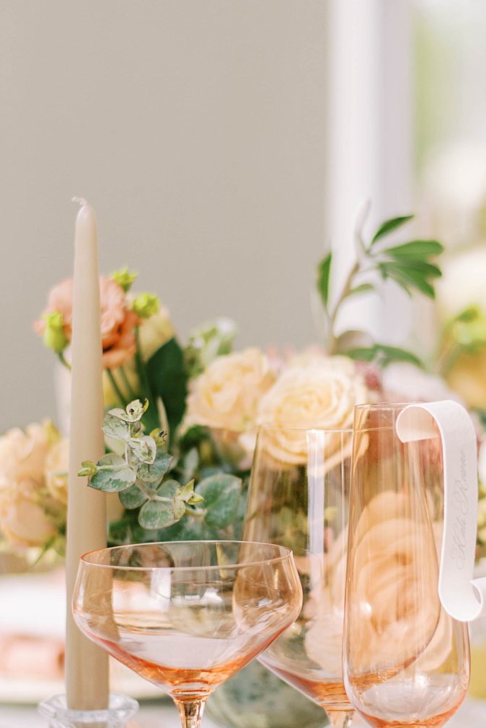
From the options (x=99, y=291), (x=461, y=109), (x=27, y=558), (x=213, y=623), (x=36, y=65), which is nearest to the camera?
(x=213, y=623)

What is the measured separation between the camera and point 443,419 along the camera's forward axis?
0.64m

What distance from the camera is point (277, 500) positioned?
0.74m

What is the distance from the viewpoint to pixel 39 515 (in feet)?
3.03

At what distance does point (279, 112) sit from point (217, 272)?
35cm

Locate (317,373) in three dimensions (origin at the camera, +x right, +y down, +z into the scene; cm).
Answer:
(4, 1, 85)

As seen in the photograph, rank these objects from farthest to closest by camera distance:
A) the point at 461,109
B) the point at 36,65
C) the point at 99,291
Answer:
the point at 461,109, the point at 36,65, the point at 99,291

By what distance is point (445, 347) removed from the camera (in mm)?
1269

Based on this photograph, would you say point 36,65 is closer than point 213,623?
No

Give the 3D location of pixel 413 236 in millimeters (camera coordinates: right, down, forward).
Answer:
(362, -271, 3532)

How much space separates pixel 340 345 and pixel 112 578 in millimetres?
354

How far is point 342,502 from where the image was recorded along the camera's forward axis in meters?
0.71

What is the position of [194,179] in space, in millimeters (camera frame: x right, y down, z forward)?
(-80, -304, 2779)

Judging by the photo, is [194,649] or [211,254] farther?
[211,254]

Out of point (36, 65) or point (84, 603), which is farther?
point (36, 65)

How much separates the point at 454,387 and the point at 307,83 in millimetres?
1822

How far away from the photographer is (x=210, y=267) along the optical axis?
2820 millimetres

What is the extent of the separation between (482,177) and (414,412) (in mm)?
3160

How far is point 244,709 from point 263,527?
0.61 ft

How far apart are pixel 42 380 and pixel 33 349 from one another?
0.05 meters

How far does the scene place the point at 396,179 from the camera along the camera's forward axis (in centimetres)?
357

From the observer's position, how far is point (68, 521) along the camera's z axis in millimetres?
754

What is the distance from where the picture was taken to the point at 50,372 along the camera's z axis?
251cm
